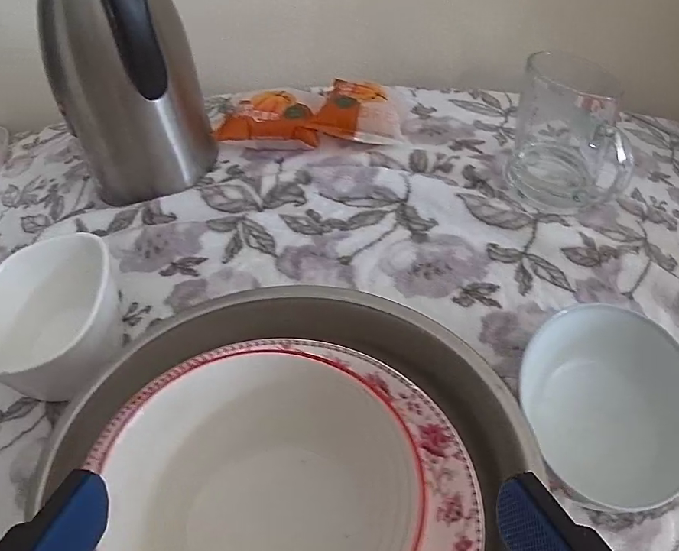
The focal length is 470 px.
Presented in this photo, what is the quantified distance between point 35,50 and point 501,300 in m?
0.642

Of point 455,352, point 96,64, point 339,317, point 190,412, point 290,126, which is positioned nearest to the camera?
point 190,412

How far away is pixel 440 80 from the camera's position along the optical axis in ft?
1.778

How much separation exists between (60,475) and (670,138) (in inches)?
26.25

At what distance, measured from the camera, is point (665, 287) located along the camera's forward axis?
300mm

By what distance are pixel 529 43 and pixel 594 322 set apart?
415mm

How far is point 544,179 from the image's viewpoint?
35.2 centimetres

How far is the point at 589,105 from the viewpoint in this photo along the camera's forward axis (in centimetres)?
28.7

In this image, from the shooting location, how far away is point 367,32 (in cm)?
50.3

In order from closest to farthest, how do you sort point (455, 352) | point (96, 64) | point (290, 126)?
1. point (455, 352)
2. point (96, 64)
3. point (290, 126)

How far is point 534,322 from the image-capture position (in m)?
0.290

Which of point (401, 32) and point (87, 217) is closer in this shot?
point (87, 217)

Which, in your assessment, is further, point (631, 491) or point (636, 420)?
point (636, 420)

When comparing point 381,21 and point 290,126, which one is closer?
point 290,126

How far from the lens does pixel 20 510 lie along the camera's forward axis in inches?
8.36

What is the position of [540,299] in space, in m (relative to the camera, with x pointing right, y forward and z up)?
(0.138, 0.302, -0.014)

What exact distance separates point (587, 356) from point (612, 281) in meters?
0.106

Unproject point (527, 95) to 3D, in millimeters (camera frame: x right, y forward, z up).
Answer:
(146, 324, 142)

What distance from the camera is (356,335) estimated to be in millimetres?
232

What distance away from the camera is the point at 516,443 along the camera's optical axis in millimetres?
176

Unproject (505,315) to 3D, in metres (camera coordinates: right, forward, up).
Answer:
(0.110, 0.295, -0.024)

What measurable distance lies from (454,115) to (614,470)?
1.232ft

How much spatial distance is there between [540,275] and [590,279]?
0.041 m
